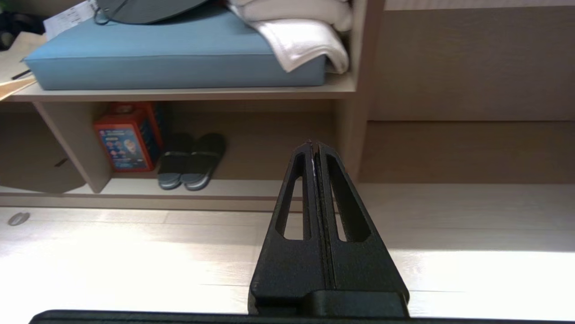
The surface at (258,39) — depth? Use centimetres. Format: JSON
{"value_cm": 67.8}
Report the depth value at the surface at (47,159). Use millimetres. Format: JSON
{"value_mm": 1076}
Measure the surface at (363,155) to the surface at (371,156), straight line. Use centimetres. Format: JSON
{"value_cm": 3.1}
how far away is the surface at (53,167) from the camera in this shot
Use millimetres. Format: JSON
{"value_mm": 1041}
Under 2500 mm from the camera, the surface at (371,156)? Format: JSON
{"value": true}
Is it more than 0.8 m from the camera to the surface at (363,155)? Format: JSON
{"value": true}
